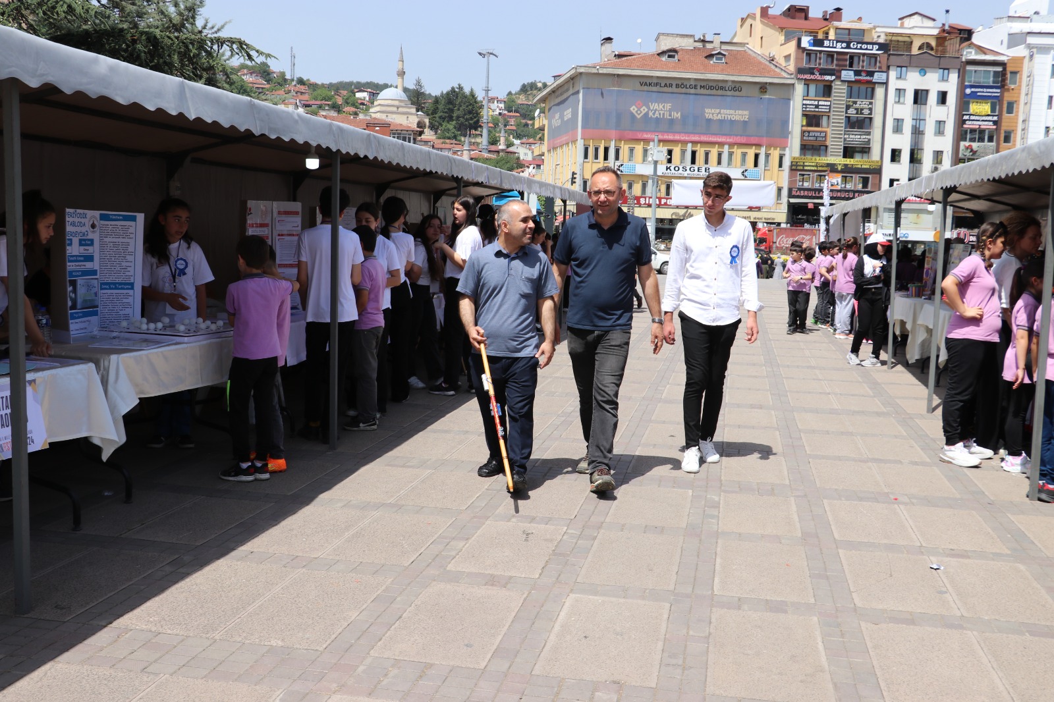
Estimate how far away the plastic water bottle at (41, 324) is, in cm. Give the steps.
Opposite edges: (40, 307), (46, 342)
Real span ≈ 22.1 cm
Span in the image = √((46 − 40)² + (342 − 307)²) = 36 px
Focal length ≈ 980 px
Distance = focal length × real span / span in the image = 980 × 22.1 / 36 = 601.6 cm
